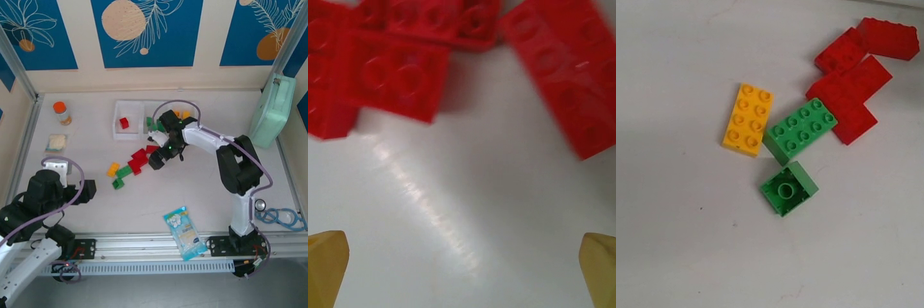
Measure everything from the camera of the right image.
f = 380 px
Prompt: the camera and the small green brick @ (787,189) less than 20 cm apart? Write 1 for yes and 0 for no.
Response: 0

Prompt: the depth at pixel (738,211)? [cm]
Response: 31.1 cm

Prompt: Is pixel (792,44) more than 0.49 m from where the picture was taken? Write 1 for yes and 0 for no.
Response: 0

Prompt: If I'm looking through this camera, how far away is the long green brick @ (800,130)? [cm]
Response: 33.4 cm

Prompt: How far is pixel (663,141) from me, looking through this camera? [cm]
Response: 31.3 cm

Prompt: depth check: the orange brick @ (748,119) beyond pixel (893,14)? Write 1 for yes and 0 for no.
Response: 0

